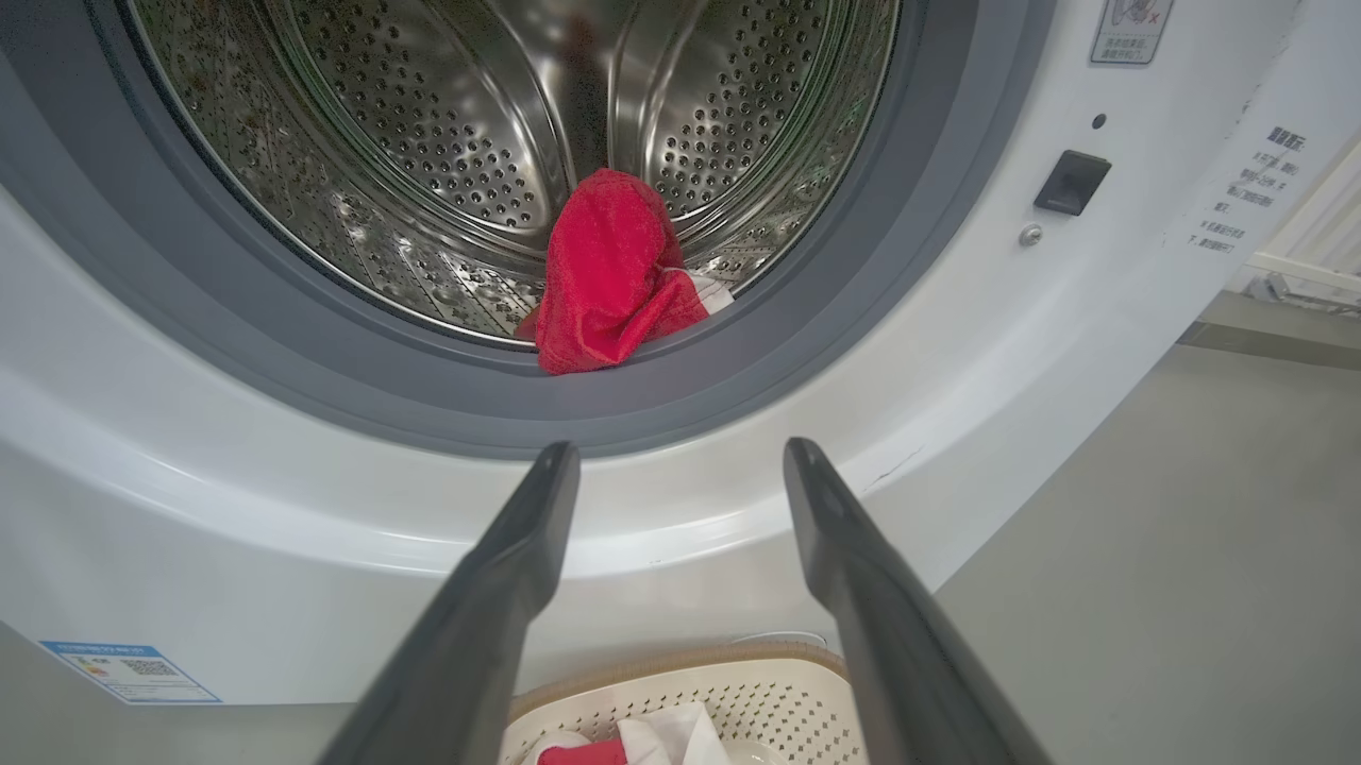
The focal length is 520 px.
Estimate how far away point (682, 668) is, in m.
0.379
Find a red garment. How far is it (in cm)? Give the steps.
Pixel: (621, 299)
Endpoints: (561, 215), (633, 350)
Apparent size = sqrt((633 - 561)^2 + (350 - 215)^2) = 153 px
Physical size ≈ 8.7 cm
Depth = focal length * physical size / apparent size = 520 * 8.7 / 153 = 29.6 cm
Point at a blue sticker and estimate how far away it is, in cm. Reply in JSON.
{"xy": [139, 676], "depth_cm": 35.2}
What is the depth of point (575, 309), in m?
0.282
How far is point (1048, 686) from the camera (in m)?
0.579
